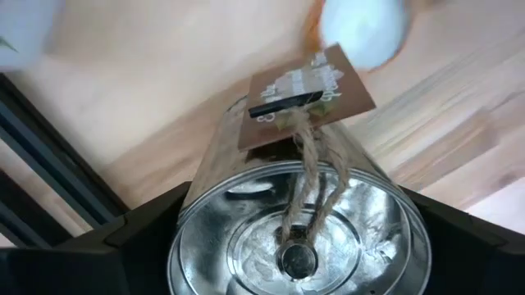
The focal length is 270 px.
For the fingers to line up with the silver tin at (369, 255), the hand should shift 1.0 inches to the right.
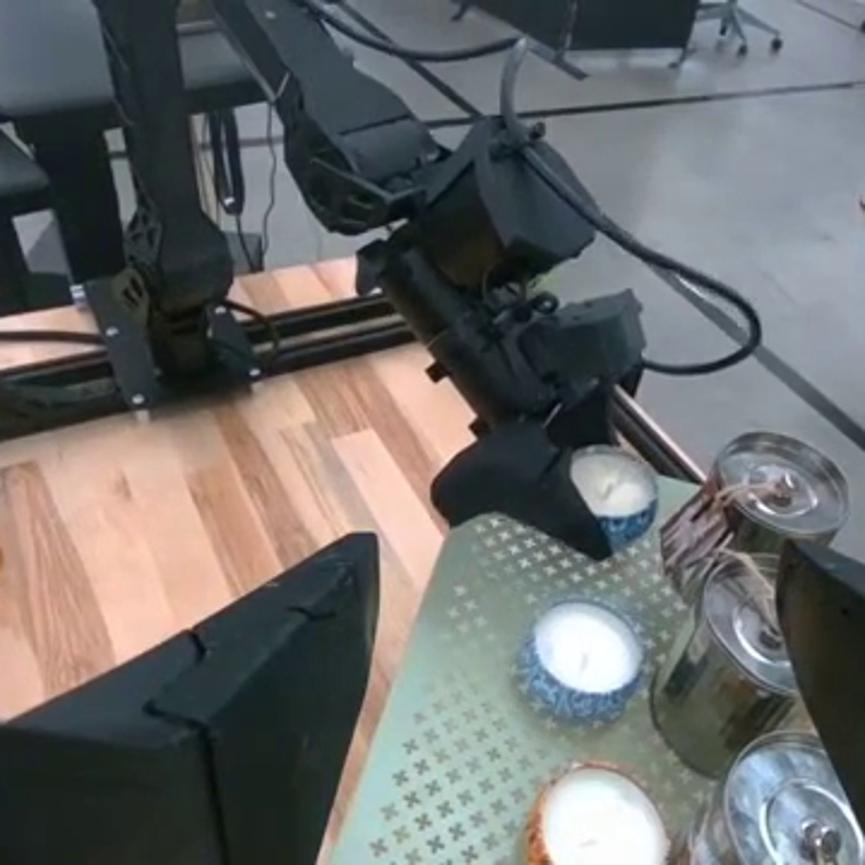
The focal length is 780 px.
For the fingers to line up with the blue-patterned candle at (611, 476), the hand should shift 1.9 inches to the right.
